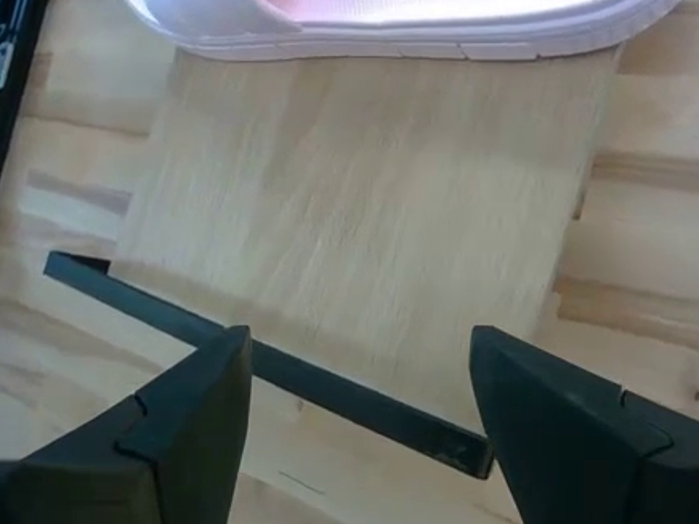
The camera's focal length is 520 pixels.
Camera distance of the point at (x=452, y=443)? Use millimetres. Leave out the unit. 145
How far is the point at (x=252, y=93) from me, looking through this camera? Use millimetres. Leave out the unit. 230
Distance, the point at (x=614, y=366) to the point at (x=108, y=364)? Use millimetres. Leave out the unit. 389
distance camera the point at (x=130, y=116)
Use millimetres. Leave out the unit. 473
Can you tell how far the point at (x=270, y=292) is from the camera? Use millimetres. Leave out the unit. 213
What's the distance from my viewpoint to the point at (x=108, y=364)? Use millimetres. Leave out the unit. 446
